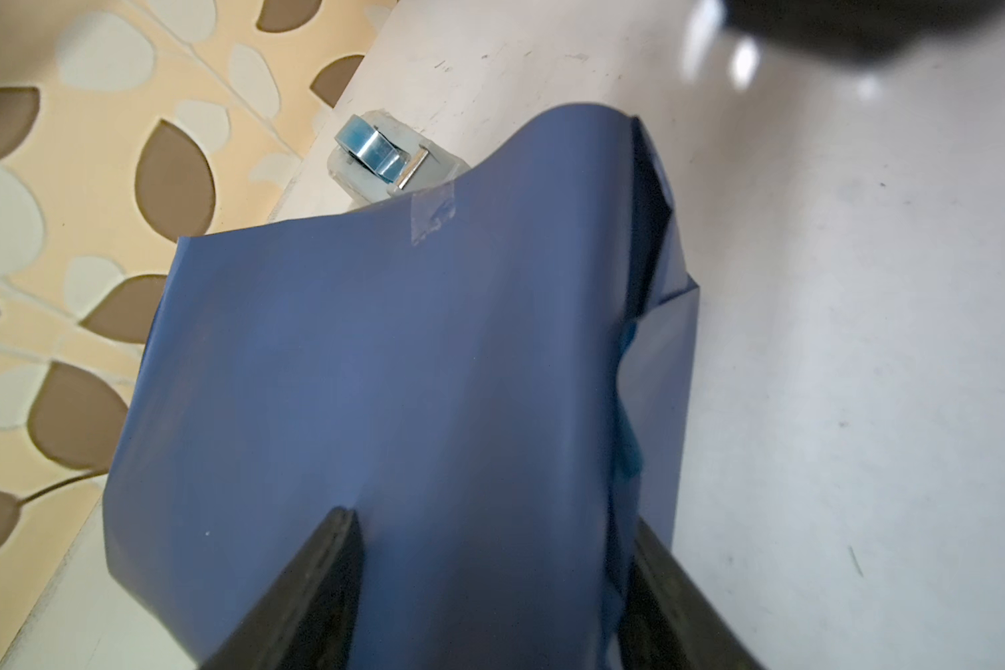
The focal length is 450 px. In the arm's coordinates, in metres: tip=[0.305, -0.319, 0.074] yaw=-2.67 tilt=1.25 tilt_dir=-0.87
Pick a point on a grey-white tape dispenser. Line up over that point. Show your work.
Grey-white tape dispenser: pixel (388, 161)
Spot straight below the gripper: (489, 536)
Error right in the image ≈ -0.084 m
Error up in the image ≈ 0.209 m
Image right, in the arm's axes = (cos(yaw), sin(yaw)) = (cos(-2.67), sin(-2.67)) = (-0.891, -0.454)
Image up, in the arm's axes = (-sin(yaw), cos(yaw)) = (0.454, -0.891)
Move = error right * image right + error up * image up = -0.084 * (-0.891, -0.454) + 0.209 * (0.454, -0.891) = (0.170, -0.148) m
Goal = tip + move = (0.305, -0.319) + (0.170, -0.148) = (0.475, -0.467) m
Distance to move = sqrt(0.170^2 + (-0.148)^2) = 0.225 m
Lined up before moving (within 0.02 m)? 0.225 >= 0.02, so no
